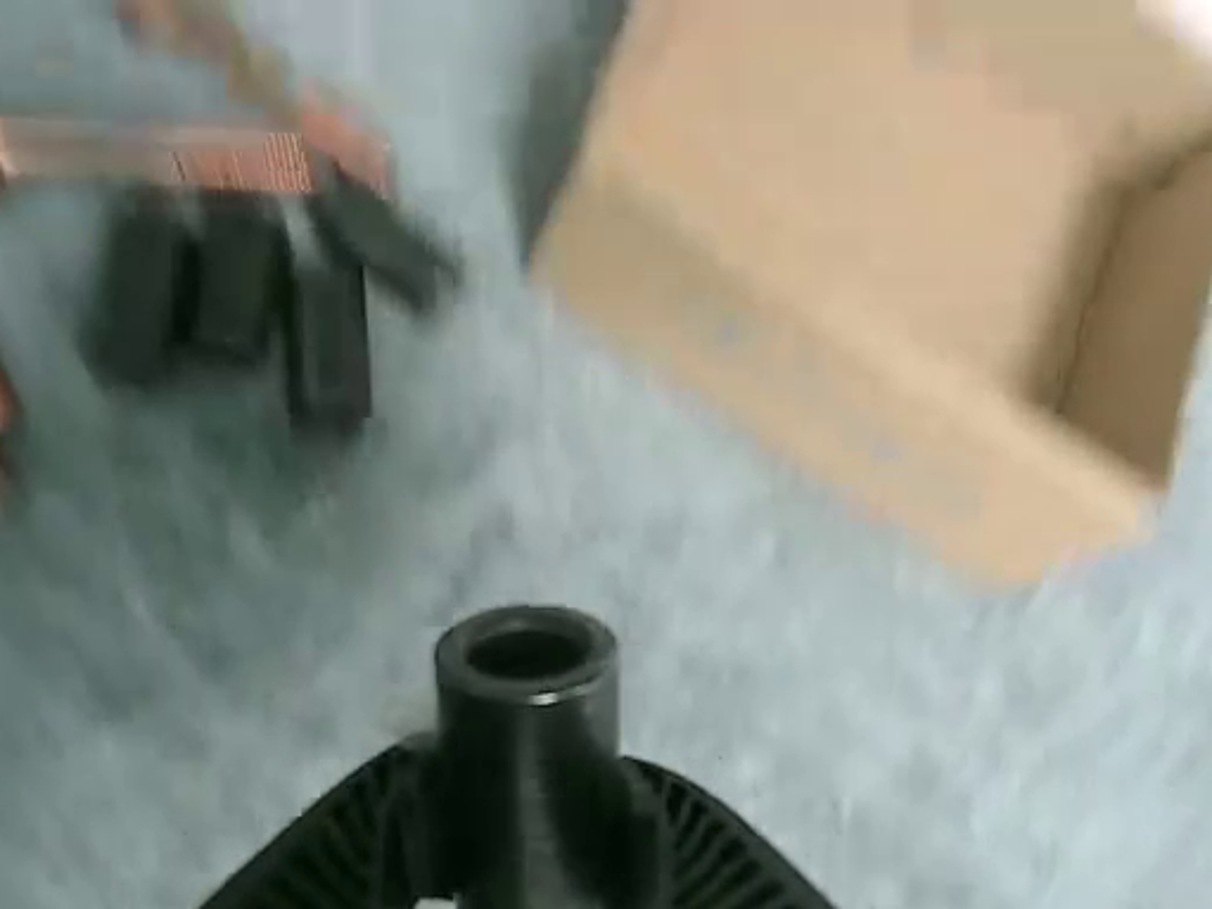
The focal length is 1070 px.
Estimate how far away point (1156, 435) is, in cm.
26.8
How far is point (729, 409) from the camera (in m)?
0.276
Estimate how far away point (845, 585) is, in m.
0.274
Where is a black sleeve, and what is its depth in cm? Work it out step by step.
Pixel: (525, 715)
Endpoints: (430, 798), (630, 777)
Size in the image = sqrt((630 - 430)^2 + (798 - 777)^2) = 201 px
Real size: about 2.2 cm
Distance = focal length * real size / size in the image = 1070 * 2.2 / 201 = 11.7 cm
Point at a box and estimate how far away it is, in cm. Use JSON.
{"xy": [850, 404], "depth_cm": 25.4}
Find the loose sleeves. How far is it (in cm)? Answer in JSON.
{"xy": [235, 288], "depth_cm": 22.7}
